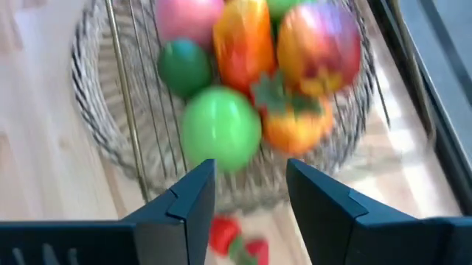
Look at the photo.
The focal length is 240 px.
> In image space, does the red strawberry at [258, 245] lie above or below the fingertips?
below
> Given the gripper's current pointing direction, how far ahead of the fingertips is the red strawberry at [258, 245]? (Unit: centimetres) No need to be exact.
12 cm
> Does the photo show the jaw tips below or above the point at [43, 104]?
below
